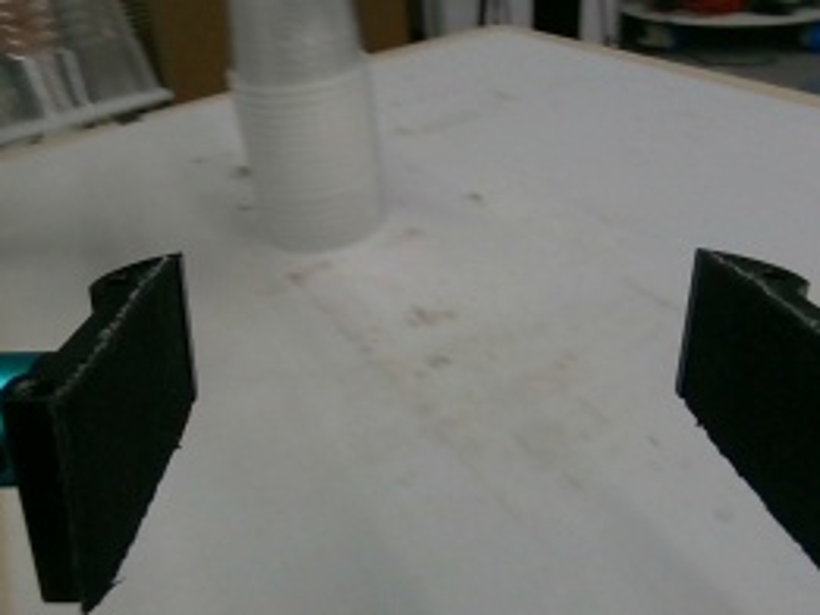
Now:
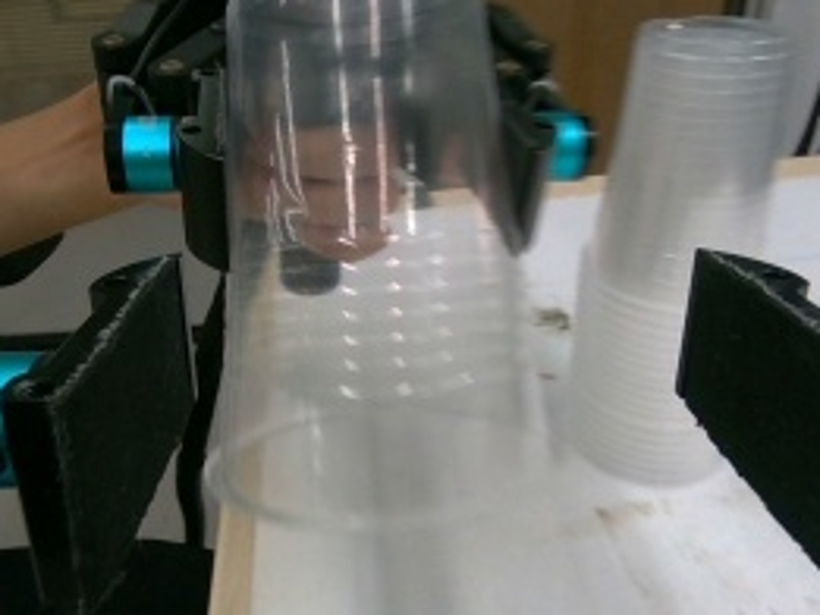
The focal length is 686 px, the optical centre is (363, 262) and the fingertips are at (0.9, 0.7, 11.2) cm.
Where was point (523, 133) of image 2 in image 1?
out of view
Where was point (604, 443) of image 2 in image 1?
[282, 227]
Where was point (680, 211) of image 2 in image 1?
out of view
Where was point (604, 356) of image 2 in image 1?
[264, 148]
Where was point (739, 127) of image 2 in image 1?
out of view
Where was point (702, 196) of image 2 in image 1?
out of view
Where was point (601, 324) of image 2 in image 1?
[254, 121]
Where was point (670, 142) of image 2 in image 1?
out of view
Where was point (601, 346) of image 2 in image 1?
[260, 141]
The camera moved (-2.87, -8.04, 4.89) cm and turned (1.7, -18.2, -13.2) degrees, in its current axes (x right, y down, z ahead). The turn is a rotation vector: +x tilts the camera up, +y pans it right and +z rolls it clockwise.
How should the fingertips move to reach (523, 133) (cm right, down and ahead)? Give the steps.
In image 1: out of view, so can't triangulate
Estimated depth ≈ 14.0 cm
Right of the camera = (x - centre x) * depth / focal length = (523 - 363) * 14.0 / 686 = 3.3 cm
Down from the camera = (y - centre y) * depth / focal length = (133 - 262) * 14.0 / 686 = -2.6 cm
From the fingertips = (right, down, depth) - fingertips = (3.3, -2.6, 14.0) - (0.9, 0.7, 11.2) = (2.4, -3.3, 2.8) cm
Is that point where the fingertips would close? no
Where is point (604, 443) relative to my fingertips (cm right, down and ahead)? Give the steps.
In image 1: (282, 227)
Lens distortion: small
With the camera's turn undone = (282, 227) rotated by (-1.7, 18.2, 13.2) degrees = (508, 255)
Parallax in y = 255 - 443 = -188 px
Pixels from centre = 255 - 262 = -7 px
Depth = (focal length * move down - pixels from centre * move ahead) / parallax = (686 * (-8.04) - (-7) * 4.89) / (-188) = (-5515.44 - (-34.23)) / (-188) = -5481.21 / (-188) = 29.2 cm
Right of the camera = (x - centre x) * depth / focal length = (604 - 363) * 29.2 / 686 = 10.3 cm
Down from the camera = (y - centre y) * depth / focal length = (443 - 262) * 29.2 / 686 = 7.7 cm
From the fingertips = (right, down, depth) - fingertips = (10.3, 7.7, 29.2) - (0.9, 0.7, 11.2) = (9.4, 7.0, 18.0) cm
Is that point where the fingertips would close? no
